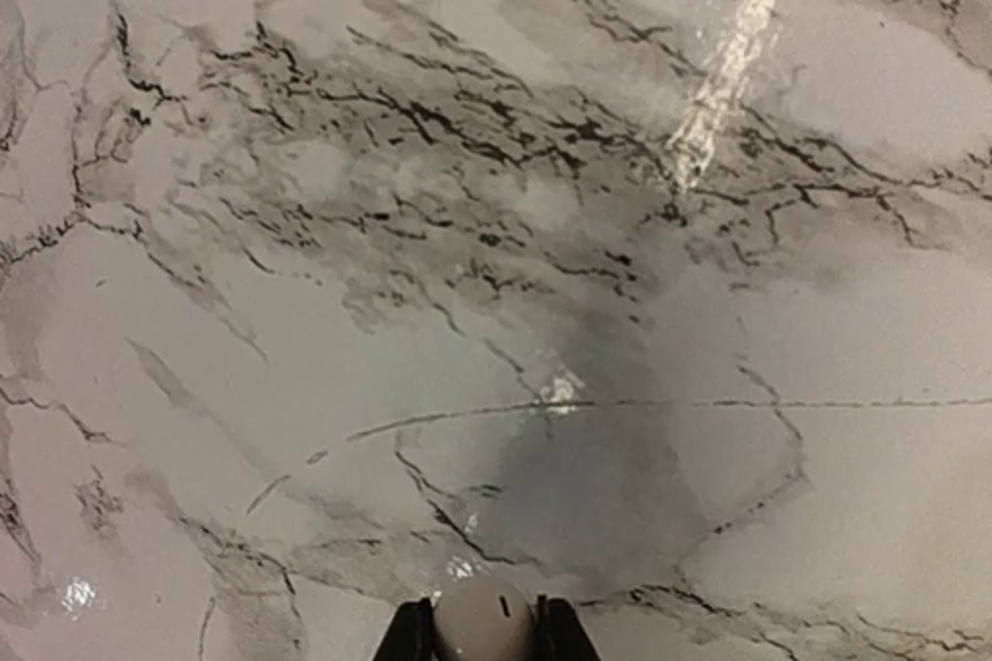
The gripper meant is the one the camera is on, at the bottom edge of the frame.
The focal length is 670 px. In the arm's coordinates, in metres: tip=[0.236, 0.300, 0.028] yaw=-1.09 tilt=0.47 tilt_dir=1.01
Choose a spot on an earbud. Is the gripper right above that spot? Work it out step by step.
Earbud: pixel (485, 621)
Spot straight below the gripper: (487, 631)
Gap right in the picture ~ 0.001 m
Gap up in the picture ~ 0.006 m
Picture right, in the arm's axes = (cos(yaw), sin(yaw)) = (cos(-1.09), sin(-1.09)) = (0.462, -0.887)
Picture up, in the arm's axes = (-sin(yaw), cos(yaw)) = (0.887, 0.462)
Move = gap right * picture right + gap up * picture up = 0.001 * (0.462, -0.887) + 0.006 * (0.887, 0.462) = (0.006, 0.002) m
Target = tip + move = (0.236, 0.300) + (0.006, 0.002) = (0.242, 0.302) m
Distance to move = sqrt(0.006**2 + 0.002**2) = 0.006 m
Lined up (within 0.02 m)? 0.006 < 0.02, so yes
